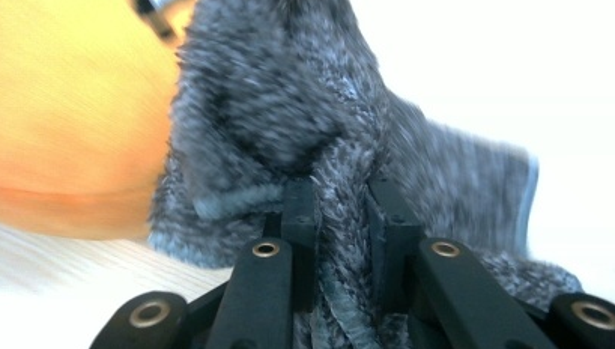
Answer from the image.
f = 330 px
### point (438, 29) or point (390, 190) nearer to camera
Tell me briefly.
Looks like point (390, 190).

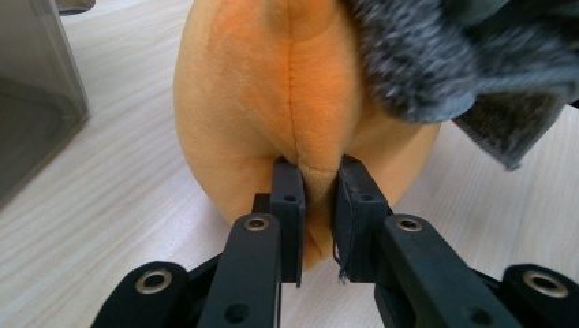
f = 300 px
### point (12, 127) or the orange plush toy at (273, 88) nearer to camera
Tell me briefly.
Looks like the orange plush toy at (273, 88).

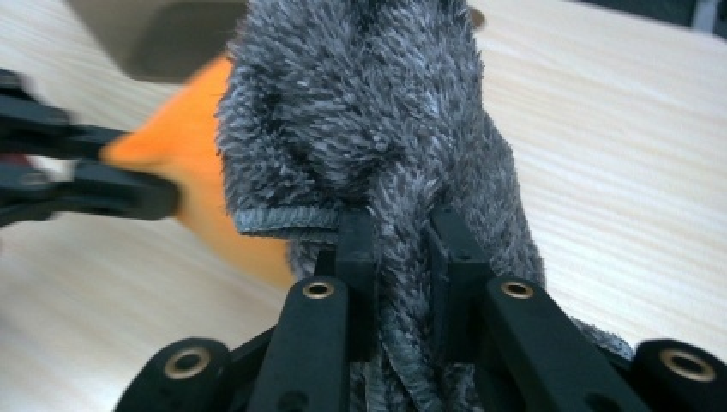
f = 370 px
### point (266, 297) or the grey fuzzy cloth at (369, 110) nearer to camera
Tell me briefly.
Looks like the grey fuzzy cloth at (369, 110).

